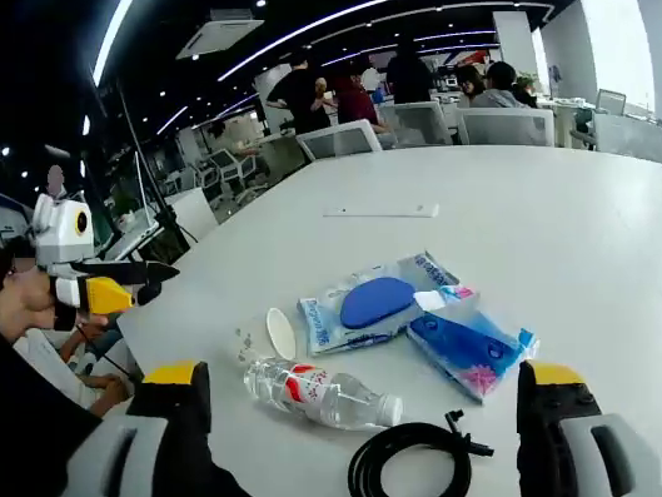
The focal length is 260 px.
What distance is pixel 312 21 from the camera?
3.40m

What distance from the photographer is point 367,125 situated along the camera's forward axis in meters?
1.16

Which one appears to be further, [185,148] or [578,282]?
[185,148]

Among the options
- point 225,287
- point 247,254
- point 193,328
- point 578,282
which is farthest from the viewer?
point 247,254

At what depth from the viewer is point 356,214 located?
0.68 m

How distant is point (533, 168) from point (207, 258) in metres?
1.06

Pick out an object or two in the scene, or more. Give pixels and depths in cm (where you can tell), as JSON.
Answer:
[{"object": "bottle", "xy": [320, 393], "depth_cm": 23.7}, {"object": "strip", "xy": [382, 210], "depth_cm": 65.8}, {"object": "white table", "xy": [586, 243]}]

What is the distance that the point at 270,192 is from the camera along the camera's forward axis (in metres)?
1.16

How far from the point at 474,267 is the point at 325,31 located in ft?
17.83

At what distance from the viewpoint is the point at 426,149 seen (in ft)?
3.56

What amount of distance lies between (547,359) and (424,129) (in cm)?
155.8

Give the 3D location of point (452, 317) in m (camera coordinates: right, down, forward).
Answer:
(0.126, 0.073, 0.252)

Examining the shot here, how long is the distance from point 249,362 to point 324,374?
0.12 metres

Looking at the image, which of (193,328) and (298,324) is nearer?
(298,324)

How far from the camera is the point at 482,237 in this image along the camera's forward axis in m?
0.45

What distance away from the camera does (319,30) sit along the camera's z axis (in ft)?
12.55

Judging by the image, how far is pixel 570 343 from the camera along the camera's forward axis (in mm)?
211

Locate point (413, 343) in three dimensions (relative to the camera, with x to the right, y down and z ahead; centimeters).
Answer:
(10.4, 12.3, 31.4)
